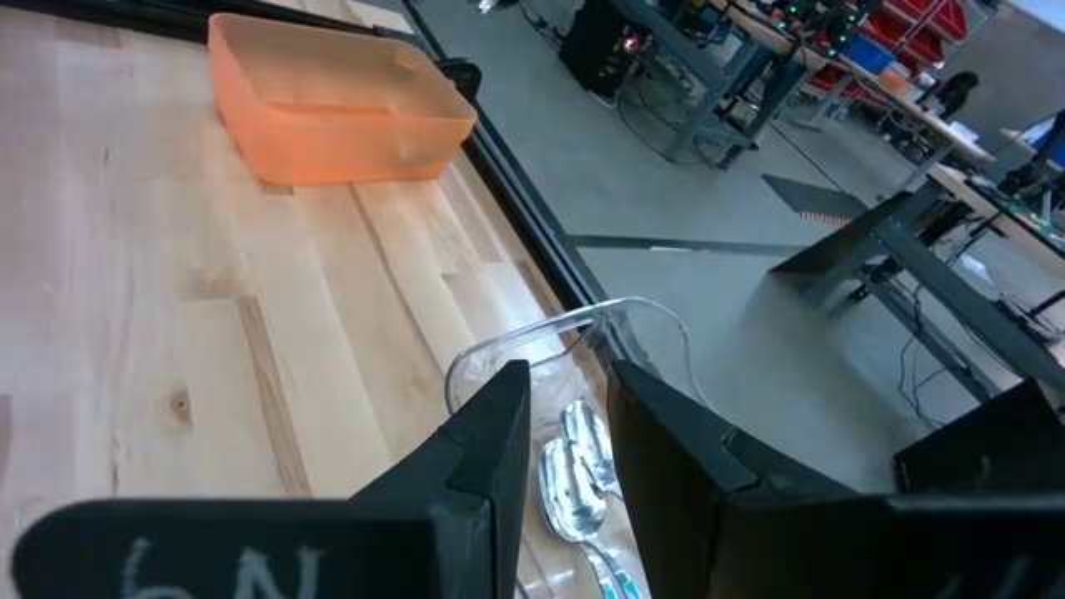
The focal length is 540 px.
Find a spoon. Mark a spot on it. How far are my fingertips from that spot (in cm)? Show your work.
Where the fingertips would meet: at (582, 387), depth ≈ 10.9 cm
Spoon: at (574, 506), depth ≈ 31.7 cm
Forward = object depth − fingertip depth = 31.7 − 10.9 = 20.8 cm
Right of the fingertips ≈ 1.6 cm
Down from the fingertips ≈ 10.6 cm
Distance = √(forward² + right² + down²) = √(20.8² + 1.6² + 10.6²) = 23.4 cm
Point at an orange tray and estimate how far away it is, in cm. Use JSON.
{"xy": [341, 80], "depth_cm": 50.3}
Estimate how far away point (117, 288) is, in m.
0.292
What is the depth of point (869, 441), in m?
2.142
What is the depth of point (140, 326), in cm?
28.3
